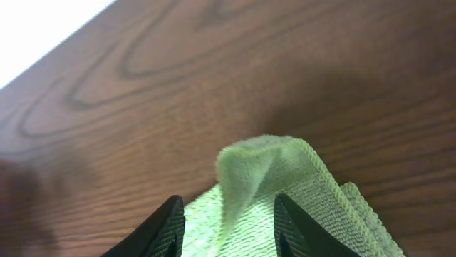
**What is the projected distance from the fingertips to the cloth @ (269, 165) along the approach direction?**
4.1 cm.

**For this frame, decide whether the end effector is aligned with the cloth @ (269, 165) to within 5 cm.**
Yes.

